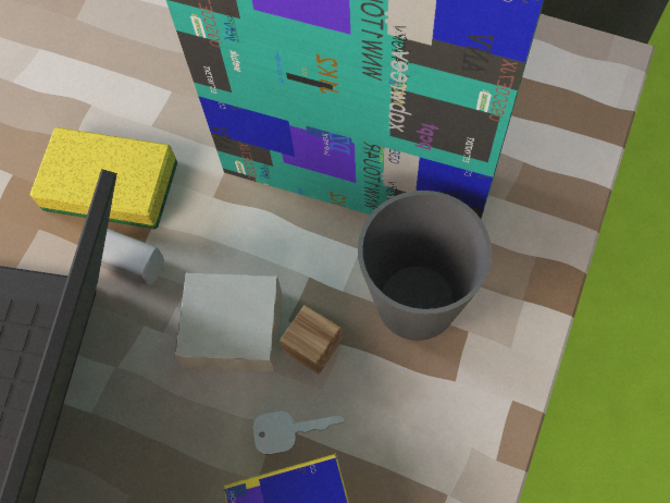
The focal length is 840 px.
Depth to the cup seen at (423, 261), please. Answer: Looks like 58.8cm.
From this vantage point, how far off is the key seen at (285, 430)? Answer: Depth: 55.4cm.
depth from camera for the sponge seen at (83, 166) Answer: About 61.2cm.
